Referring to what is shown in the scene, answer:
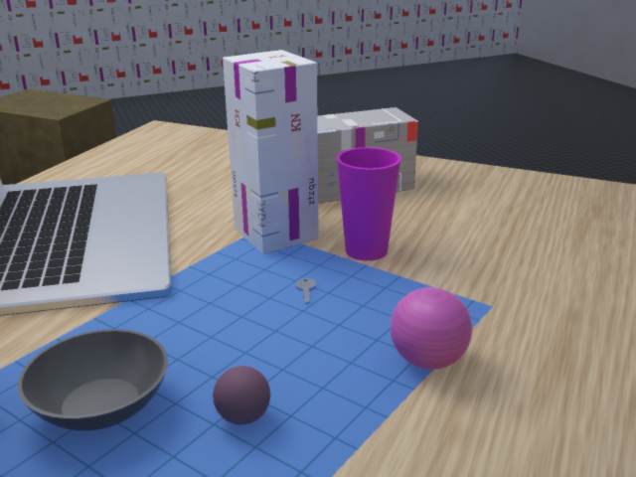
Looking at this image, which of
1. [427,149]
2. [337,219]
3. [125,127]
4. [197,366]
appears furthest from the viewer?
[125,127]

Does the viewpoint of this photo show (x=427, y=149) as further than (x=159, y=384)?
Yes

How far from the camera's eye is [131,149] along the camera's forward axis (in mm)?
1086

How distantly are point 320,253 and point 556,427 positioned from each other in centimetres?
32.8

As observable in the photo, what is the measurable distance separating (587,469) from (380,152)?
1.269 ft

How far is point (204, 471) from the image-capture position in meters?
0.48

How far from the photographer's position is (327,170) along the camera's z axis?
2.878ft

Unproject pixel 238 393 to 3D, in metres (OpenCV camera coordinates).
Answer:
(-0.056, 0.110, 0.502)

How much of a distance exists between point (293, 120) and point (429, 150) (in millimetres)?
2256

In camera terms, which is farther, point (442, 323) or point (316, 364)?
point (316, 364)

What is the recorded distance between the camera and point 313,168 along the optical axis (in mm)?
760

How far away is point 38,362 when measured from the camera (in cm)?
54.4

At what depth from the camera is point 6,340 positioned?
24.67 inches

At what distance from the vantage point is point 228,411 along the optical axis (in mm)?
504

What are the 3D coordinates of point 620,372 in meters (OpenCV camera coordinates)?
(0.249, 0.110, 0.578)

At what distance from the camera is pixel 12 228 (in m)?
0.81

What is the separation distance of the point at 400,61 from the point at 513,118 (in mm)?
1189
